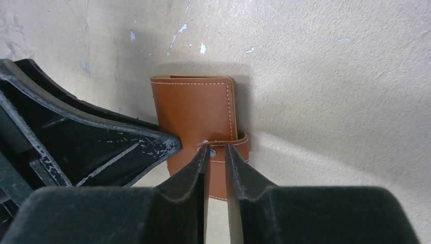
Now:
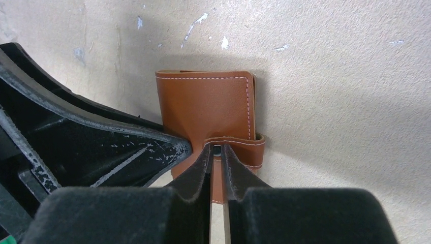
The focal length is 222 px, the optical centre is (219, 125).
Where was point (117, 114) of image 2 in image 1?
[114, 115]
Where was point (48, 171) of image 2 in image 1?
[52, 160]
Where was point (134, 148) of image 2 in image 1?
[128, 143]
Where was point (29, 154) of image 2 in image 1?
[37, 146]
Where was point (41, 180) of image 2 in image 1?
[47, 168]
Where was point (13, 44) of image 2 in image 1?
[27, 60]
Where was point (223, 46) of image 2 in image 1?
[201, 51]
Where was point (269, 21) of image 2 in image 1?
[237, 27]
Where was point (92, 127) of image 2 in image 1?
[88, 125]
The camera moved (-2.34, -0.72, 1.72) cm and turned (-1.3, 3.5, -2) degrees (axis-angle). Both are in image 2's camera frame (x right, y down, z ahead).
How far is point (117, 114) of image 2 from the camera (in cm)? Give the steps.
Same point in image 1: (114, 115)
Lens distortion: small
Without the rotation = (114, 115) rotated by (1.3, -3.5, 2) degrees = (97, 106)
Parallax in x = 97 - 117 = -20 px
Pixels from centre = 97 - 219 = -122 px
Depth = (focal length * move right - pixels from centre * move ahead) / parallax = (222 * (-2.34) - (-122) * 1.72) / (-20) = (-519.48 - (-209.84)) / (-20) = -309.64 / (-20) = 15.5 cm
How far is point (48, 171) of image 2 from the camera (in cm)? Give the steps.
Same point in image 1: (52, 160)
Lens distortion: small
Without the rotation = (52, 160) rotated by (1.3, -3.5, 2) degrees = (29, 150)
Parallax in y = 150 - 171 = -21 px
Pixels from centre = 150 - 125 = 25 px
Depth = (focal length * move down - pixels from centre * move ahead) / parallax = (222 * (-0.72) - 25 * 1.72) / (-21) = (-159.84 - 43) / (-21) = -202.84 / (-21) = 9.7 cm
